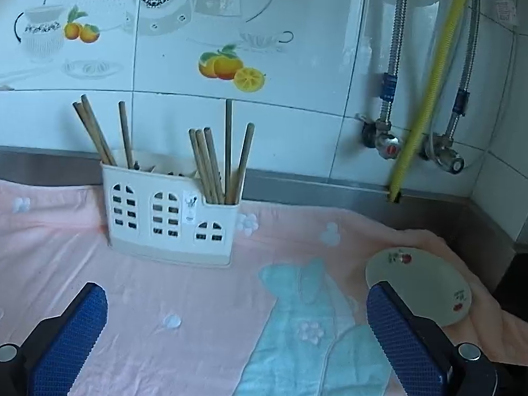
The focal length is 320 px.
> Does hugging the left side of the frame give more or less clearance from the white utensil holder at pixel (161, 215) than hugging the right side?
less
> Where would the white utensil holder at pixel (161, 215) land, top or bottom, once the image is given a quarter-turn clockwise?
top
